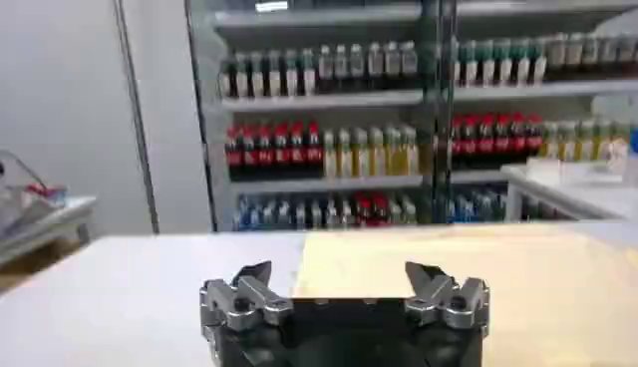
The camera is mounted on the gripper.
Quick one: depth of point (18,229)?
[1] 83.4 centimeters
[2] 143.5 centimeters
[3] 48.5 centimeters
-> 1
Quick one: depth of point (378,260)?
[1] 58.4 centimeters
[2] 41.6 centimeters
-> 1
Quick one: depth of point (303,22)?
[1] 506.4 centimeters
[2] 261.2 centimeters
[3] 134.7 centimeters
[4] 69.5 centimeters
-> 3
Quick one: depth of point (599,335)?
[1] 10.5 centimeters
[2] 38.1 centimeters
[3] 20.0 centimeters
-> 2
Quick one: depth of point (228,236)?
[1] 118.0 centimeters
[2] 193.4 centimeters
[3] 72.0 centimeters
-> 3
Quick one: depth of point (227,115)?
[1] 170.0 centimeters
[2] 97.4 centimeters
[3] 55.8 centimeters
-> 1
